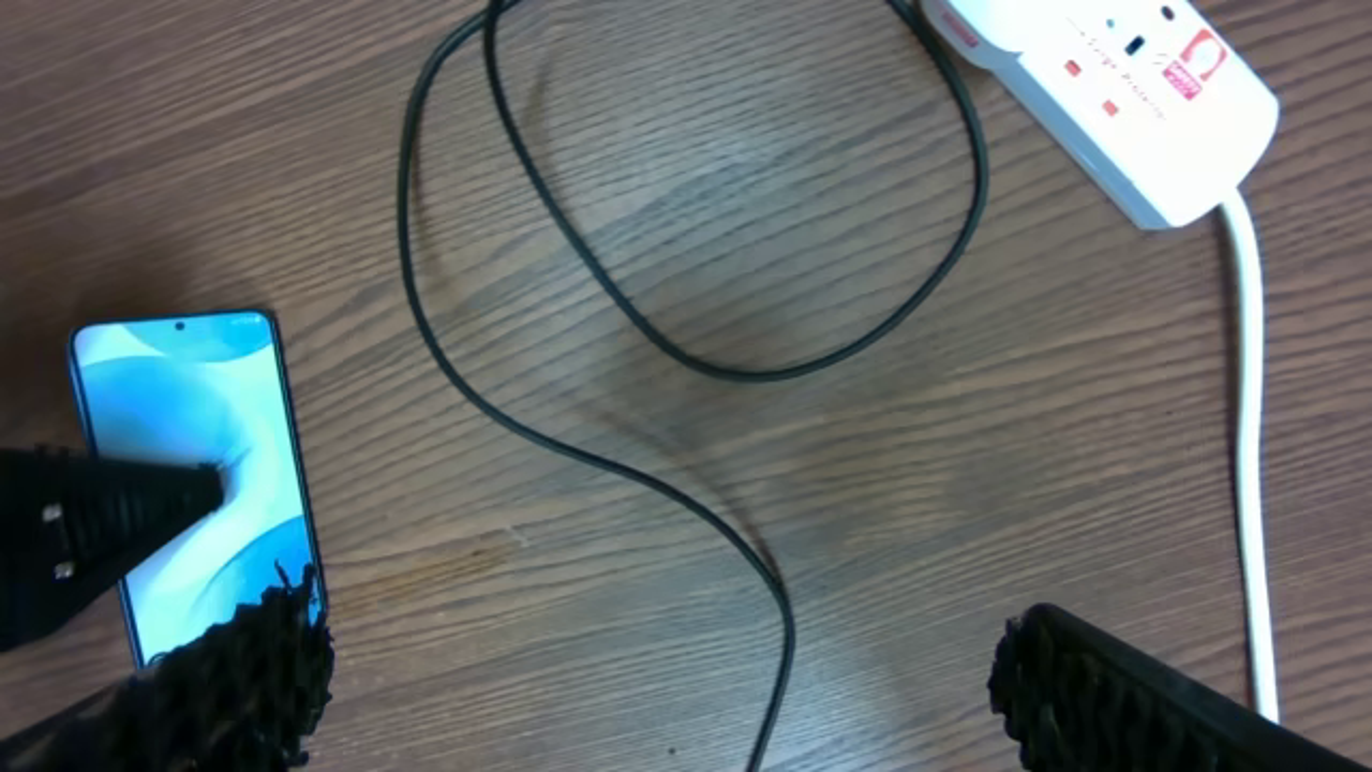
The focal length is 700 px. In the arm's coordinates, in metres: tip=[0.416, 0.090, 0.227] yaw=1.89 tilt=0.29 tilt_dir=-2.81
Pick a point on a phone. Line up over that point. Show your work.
Phone: pixel (179, 376)
Going straight down, the gripper lands at: (685, 389)
Gap right in the picture ≈ -0.238 m
Gap up in the picture ≈ 0.005 m
Picture right, in the arm's axes = (cos(yaw), sin(yaw)) = (cos(1.89), sin(1.89)) = (-0.314, 0.949)
Picture up, in the arm's axes = (-sin(yaw), cos(yaw)) = (-0.949, -0.314)
Move = gap right * picture right + gap up * picture up = -0.238 * (-0.314, 0.949) + 0.005 * (-0.949, -0.314) = (0.070, -0.227) m
Goal = tip + move = (0.416, 0.090) + (0.070, -0.227) = (0.486, -0.137) m
Length of the move = sqrt(0.070^2 + (-0.227)^2) = 0.238 m
Already lined up (within 0.02 m)? 0.238 >= 0.02, so no
